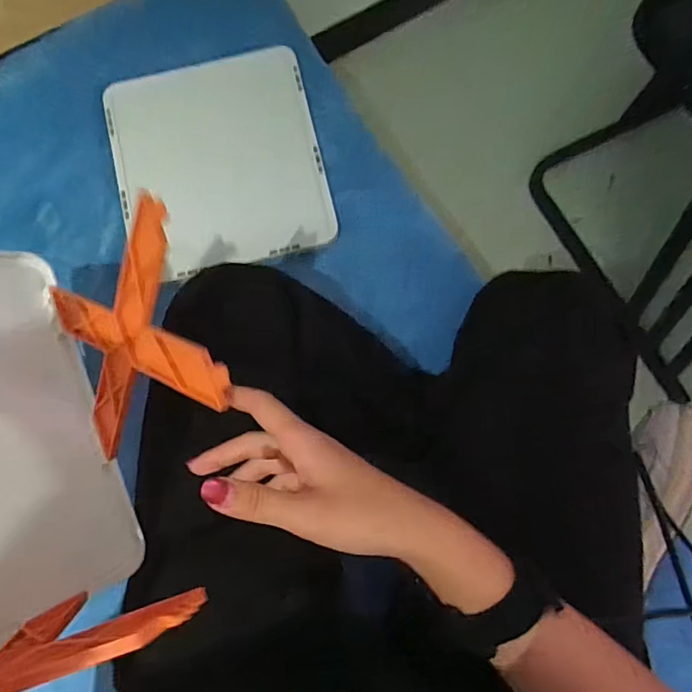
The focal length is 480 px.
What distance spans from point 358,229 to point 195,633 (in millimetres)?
424

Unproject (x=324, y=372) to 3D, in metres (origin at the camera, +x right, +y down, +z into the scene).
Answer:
(-0.020, 0.024, 0.442)

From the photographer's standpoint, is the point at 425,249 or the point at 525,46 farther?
the point at 525,46

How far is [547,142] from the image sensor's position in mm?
1162

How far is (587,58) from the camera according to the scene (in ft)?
3.393

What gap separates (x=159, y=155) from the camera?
0.557 meters

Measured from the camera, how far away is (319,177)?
21.99 inches

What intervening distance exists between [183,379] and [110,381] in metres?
0.086

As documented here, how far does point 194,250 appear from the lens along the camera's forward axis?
54.7 centimetres

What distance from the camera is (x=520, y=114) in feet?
3.856

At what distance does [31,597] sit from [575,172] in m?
1.225

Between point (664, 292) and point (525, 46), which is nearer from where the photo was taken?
point (664, 292)

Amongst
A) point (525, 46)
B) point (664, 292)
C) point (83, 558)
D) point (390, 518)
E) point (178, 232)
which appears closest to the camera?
point (390, 518)

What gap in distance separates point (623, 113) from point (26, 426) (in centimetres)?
117.6

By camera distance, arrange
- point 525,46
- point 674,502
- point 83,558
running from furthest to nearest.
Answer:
1. point 525,46
2. point 674,502
3. point 83,558

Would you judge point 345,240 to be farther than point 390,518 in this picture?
Yes

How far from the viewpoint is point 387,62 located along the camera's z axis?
3.953 feet

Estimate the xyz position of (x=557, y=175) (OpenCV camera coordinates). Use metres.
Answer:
(0.499, -0.401, 1.139)

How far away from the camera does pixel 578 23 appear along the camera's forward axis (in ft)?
3.327

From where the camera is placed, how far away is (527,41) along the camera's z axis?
3.565 ft

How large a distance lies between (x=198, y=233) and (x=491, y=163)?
971mm

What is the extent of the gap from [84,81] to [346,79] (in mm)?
808

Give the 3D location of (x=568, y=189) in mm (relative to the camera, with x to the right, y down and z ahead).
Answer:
(521, -366, 1127)
